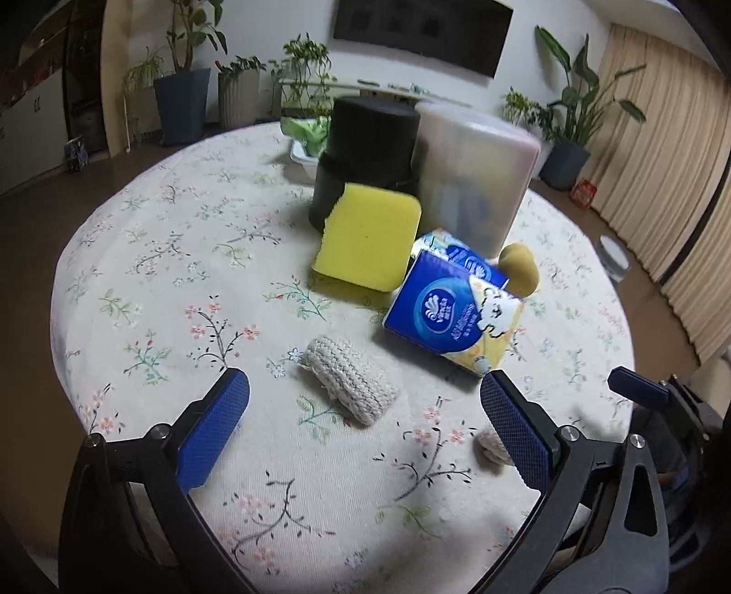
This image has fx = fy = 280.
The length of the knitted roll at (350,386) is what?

around 5.2 cm

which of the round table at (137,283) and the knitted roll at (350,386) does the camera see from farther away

Farther: the round table

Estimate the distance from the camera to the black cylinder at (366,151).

Its depth is about 17.5 cm.

